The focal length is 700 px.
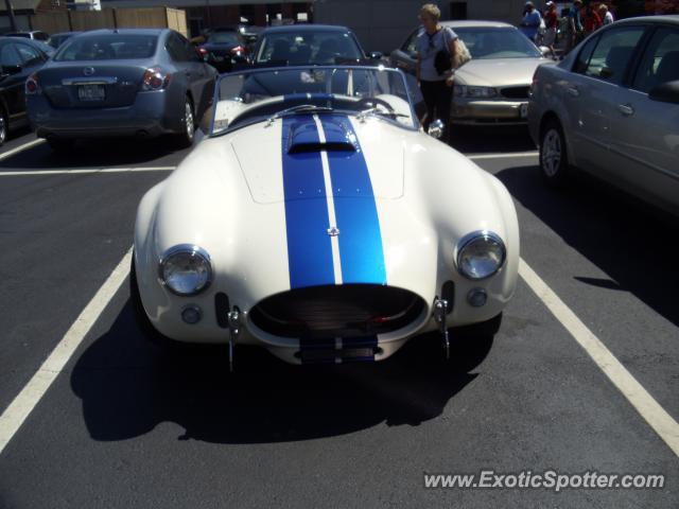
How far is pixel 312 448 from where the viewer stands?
3012 mm

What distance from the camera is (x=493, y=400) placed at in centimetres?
332

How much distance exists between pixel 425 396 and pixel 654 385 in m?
1.11

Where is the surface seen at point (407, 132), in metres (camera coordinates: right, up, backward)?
(0.44, 0.79, -4.53)

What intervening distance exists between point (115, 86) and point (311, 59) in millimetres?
2393

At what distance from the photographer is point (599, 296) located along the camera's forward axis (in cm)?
444

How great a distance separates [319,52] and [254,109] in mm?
4344

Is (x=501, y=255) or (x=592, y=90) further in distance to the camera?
(x=592, y=90)

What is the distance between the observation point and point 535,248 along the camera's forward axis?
209 inches

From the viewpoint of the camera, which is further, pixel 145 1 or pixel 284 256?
pixel 145 1

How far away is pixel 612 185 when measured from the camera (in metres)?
5.60

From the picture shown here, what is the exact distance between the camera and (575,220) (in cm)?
594

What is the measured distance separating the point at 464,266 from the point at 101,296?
2.61 m

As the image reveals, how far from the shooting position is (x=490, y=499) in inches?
105

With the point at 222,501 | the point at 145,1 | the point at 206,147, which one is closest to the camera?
the point at 222,501

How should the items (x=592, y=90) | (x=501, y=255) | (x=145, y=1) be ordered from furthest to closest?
(x=145, y=1), (x=592, y=90), (x=501, y=255)

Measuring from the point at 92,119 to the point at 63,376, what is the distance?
538 cm

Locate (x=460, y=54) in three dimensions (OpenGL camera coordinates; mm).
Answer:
(1337, 2201, -7703)

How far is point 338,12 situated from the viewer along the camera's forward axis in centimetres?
2745

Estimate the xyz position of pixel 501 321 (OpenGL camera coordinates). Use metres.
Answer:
(0.88, -0.37, -3.82)

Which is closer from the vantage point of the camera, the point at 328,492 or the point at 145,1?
the point at 328,492

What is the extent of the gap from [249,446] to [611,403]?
1679 mm

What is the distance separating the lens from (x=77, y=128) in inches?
328
